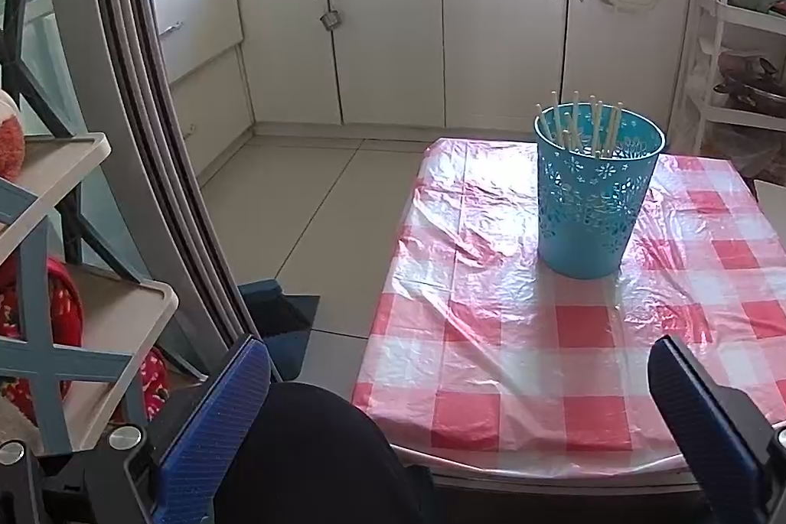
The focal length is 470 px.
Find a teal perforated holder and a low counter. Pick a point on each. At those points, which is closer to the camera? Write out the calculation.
Teal perforated holder: pixel (594, 200), depth: about 43.4 cm
Low counter: pixel (605, 383), depth: about 38.7 cm
Compare the depths: 38.7 < 43.4
Answer: low counter
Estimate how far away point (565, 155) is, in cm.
42.2
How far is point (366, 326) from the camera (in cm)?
99.8
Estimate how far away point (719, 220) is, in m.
0.578
